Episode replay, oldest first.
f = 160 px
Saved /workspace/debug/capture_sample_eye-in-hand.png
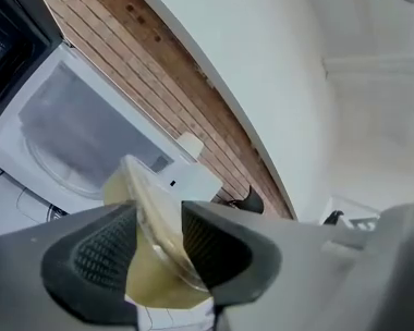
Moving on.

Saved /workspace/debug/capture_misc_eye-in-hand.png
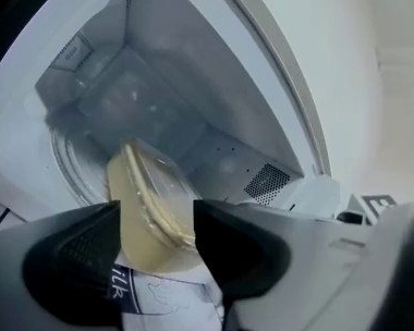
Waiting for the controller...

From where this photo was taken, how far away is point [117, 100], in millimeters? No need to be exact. about 297 mm
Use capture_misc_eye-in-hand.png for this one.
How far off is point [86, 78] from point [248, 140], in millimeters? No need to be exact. about 322 mm
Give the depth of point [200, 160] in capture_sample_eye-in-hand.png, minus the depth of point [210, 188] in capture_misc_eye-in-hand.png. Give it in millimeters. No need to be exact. 685 mm
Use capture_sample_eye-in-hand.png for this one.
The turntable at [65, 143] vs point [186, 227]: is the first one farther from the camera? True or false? true
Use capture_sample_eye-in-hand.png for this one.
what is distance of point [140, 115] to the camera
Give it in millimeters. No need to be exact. about 251 mm
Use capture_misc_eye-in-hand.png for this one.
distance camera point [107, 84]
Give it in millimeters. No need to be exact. about 268 mm
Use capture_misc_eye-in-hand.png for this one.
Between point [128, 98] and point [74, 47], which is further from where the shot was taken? point [128, 98]
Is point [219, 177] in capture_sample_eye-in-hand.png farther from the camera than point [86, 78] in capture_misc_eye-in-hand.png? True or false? true
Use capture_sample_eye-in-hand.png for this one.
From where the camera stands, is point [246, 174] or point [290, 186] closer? point [246, 174]
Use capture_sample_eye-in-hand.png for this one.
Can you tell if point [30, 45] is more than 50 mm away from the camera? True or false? true
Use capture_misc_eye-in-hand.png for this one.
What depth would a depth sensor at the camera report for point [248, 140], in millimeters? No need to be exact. about 294 mm
